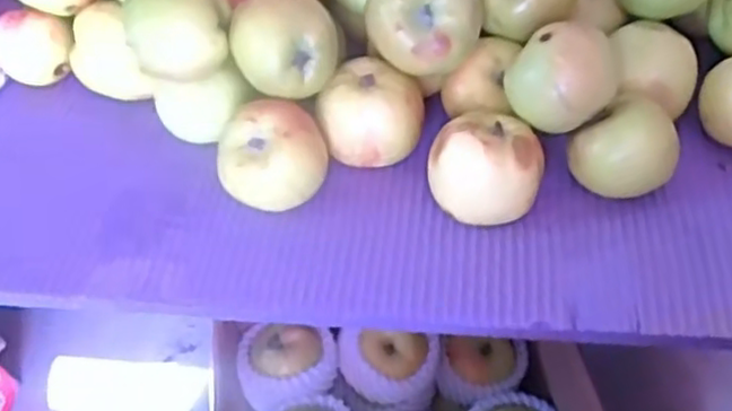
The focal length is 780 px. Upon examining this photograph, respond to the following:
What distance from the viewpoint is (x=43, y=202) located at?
1.607 feet

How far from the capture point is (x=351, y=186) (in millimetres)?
475

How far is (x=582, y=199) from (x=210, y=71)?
23.1 cm

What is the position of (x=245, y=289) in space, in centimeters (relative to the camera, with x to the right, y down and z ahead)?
(-6.8, 4.7, 43.9)

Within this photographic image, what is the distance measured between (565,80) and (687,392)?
1.773 ft

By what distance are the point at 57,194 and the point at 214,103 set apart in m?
0.12

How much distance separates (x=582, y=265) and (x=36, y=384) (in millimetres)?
681

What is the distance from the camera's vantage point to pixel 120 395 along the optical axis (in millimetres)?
865

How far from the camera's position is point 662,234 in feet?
1.44

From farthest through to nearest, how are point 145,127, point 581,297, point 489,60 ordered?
point 145,127
point 489,60
point 581,297

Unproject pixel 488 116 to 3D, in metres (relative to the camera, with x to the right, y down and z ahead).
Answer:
(0.068, -0.049, 0.434)

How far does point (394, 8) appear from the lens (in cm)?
42.9

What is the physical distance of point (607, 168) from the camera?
433 mm

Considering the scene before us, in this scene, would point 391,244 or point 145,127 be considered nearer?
point 391,244

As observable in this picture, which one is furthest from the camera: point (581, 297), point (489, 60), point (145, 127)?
point (145, 127)

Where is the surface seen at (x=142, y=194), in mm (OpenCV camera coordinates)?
(-140, -7, 490)

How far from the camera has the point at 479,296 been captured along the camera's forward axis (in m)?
0.42

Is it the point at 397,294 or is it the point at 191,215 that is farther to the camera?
the point at 191,215

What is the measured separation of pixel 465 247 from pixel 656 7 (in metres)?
0.19

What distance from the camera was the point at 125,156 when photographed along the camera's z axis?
510 mm

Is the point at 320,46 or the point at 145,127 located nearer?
the point at 320,46

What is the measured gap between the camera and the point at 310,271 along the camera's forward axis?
443 millimetres

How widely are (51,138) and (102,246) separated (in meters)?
0.11
